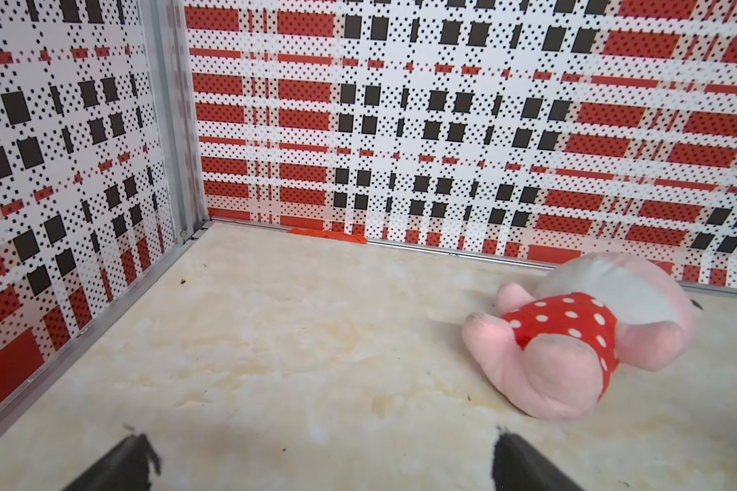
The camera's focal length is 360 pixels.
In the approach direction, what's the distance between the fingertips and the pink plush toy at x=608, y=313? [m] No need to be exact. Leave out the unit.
0.16

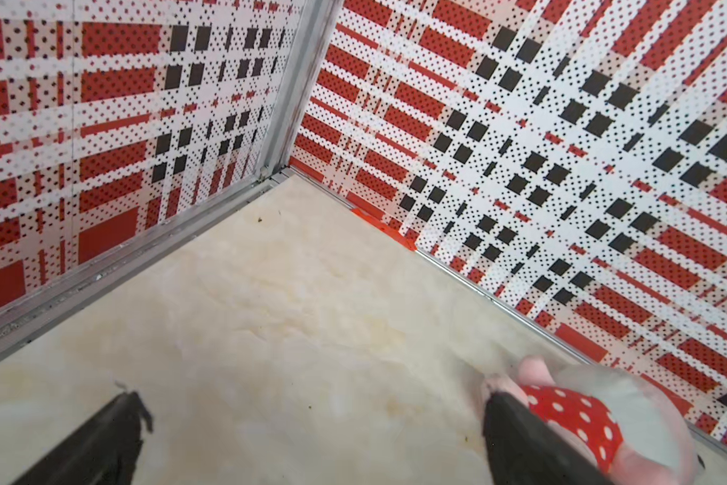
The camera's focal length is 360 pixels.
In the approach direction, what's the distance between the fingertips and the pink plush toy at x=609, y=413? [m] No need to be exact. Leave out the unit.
0.14

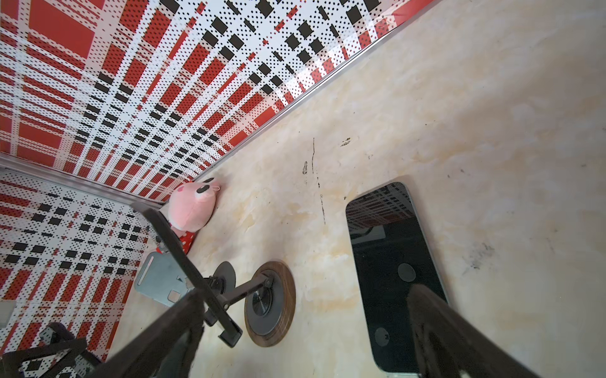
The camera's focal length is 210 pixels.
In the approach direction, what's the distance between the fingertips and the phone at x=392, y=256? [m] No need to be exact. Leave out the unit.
0.08

